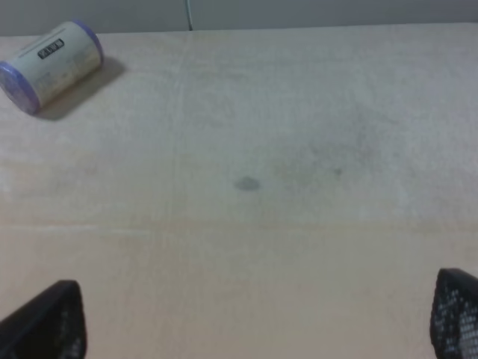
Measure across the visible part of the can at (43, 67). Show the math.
Real size ≈ 12.8 cm
Opposite edges: (7, 94), (94, 32)
Size in pixels = sqrt((94 - 7)^2 + (94 - 32)^2) = 107 px
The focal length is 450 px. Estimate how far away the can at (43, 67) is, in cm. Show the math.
Depth = focal length * real size / size in pixels = 450 * 12.8 / 107 = 53.8 cm
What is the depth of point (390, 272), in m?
0.402
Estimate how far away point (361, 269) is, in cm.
40.6
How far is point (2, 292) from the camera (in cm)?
40.0
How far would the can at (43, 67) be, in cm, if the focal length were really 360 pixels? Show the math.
Depth = focal length * real size / size in pixels = 360 * 12.8 / 107 = 43.1 cm
